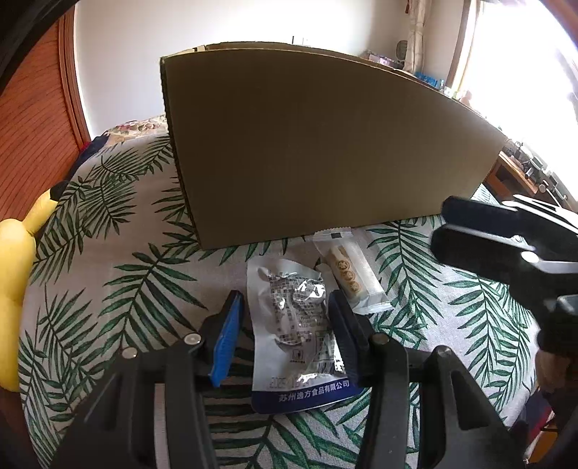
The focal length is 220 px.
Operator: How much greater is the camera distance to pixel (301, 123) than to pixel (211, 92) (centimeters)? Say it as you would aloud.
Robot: Two centimetres.
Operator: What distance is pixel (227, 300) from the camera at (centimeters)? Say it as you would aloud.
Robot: Eleven centimetres.
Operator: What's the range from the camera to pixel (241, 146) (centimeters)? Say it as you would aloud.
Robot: Nine centimetres.
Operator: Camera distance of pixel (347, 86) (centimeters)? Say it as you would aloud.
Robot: Eight centimetres.
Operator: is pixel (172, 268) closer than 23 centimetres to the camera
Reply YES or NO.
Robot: YES.
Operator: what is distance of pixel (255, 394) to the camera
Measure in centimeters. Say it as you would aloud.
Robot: Nine centimetres.
